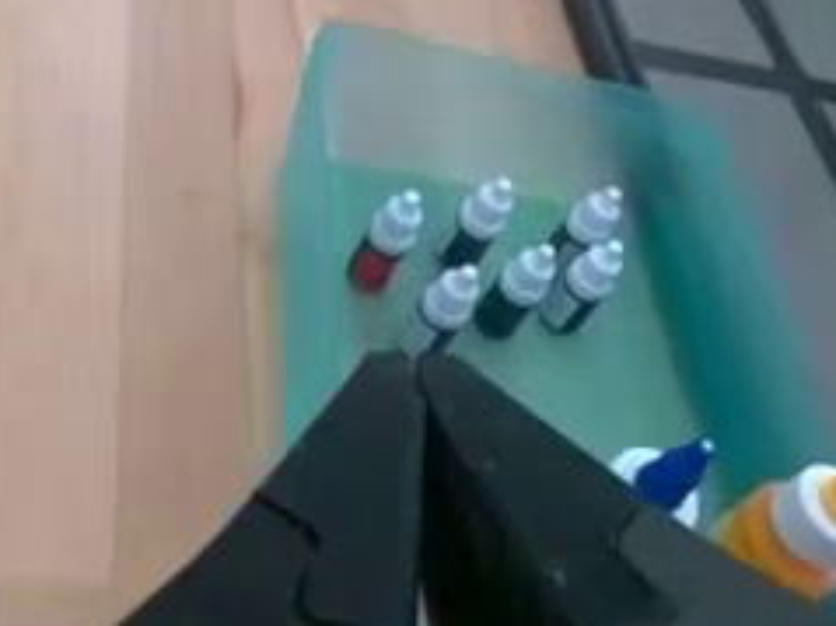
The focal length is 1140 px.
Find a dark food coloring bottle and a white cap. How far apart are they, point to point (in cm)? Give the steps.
Dark food coloring bottle: pixel (522, 285), depth ≈ 43.9 cm
White cap: pixel (400, 218), depth ≈ 43.2 cm
Offset in the image plane ≈ 5.5 cm
Depth offset = 43.9 - 43.2 = 0.7 cm
Straight-line distance = sqrt(offset in the image plane^2 + depth offset^2) = sqrt(5.5^2 + 0.7^2) = 5.5 cm
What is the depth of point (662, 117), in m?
0.487
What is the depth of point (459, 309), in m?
0.421
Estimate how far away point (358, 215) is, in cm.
48.2
